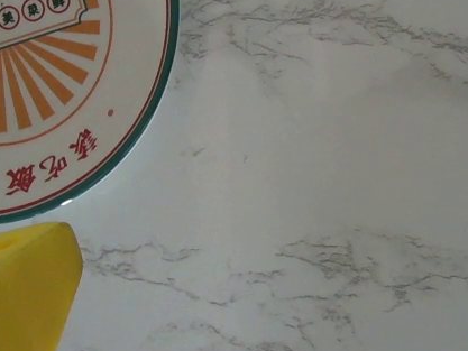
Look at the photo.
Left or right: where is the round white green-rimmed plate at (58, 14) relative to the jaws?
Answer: Left.
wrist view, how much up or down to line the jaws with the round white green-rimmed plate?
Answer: Up 0.6 centimetres.
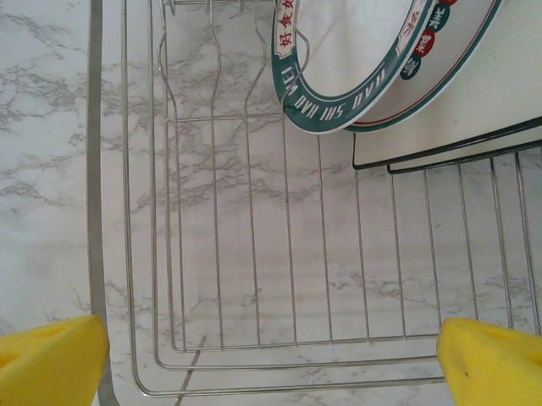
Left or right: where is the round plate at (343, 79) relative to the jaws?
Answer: Right.
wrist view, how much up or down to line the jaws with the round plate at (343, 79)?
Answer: Up 5.5 centimetres.
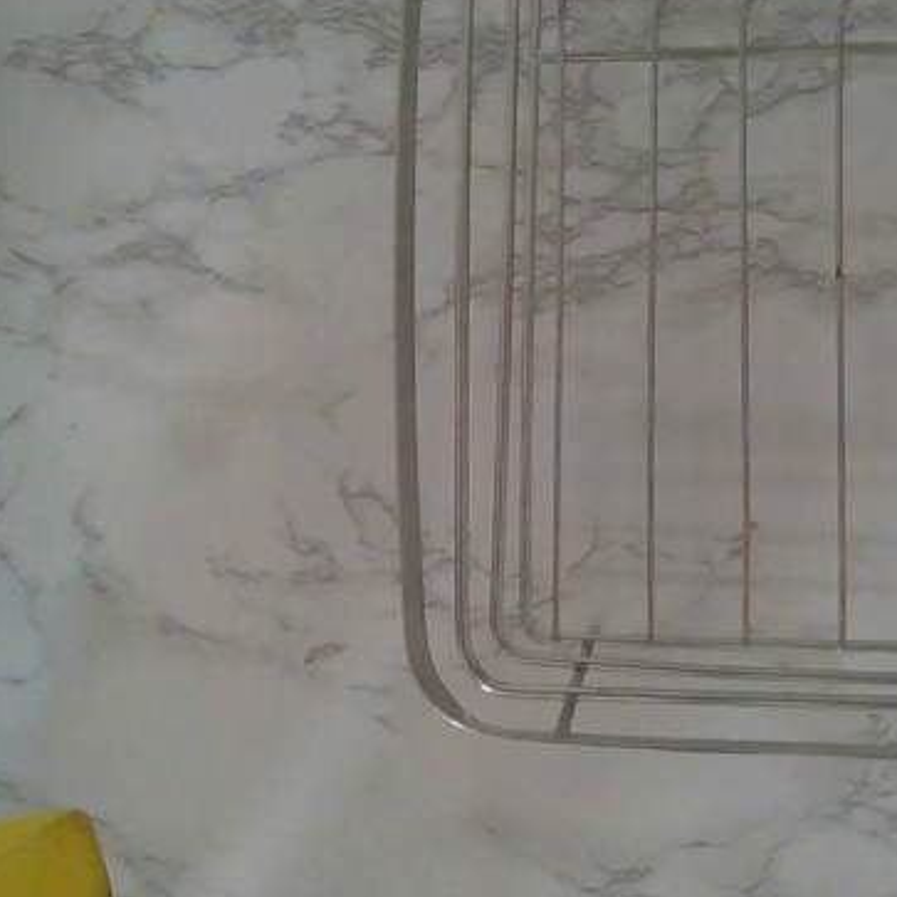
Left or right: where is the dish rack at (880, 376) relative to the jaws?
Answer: Right.
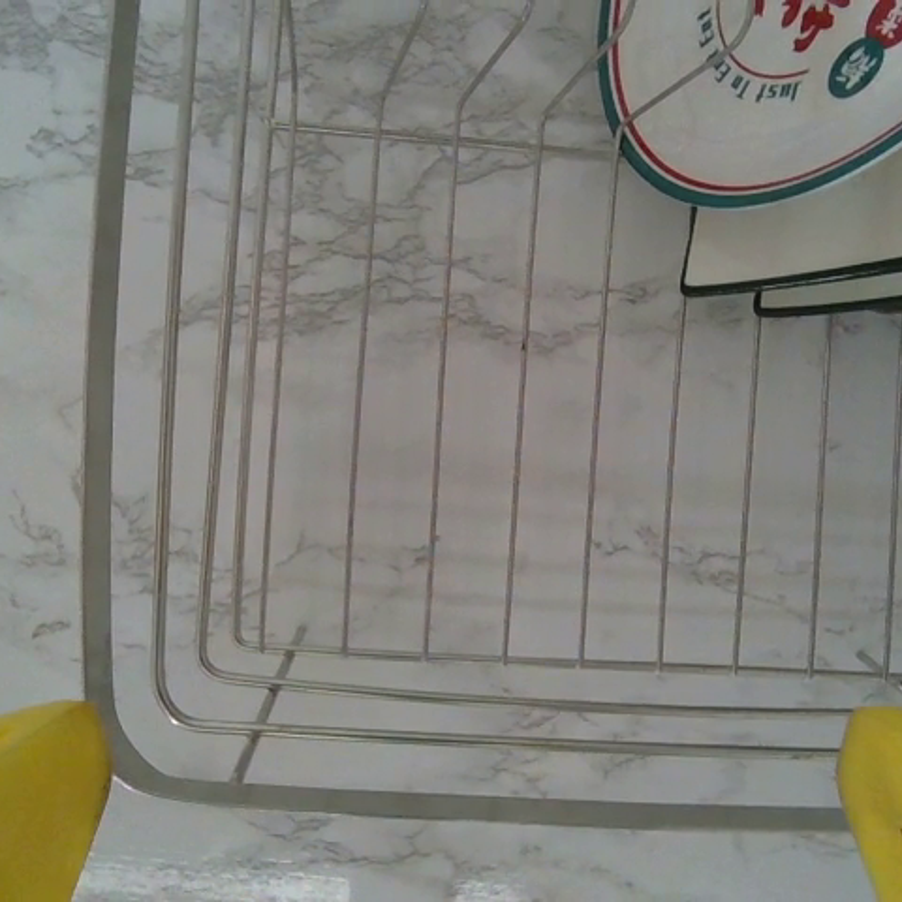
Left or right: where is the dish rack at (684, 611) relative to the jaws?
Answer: Right.
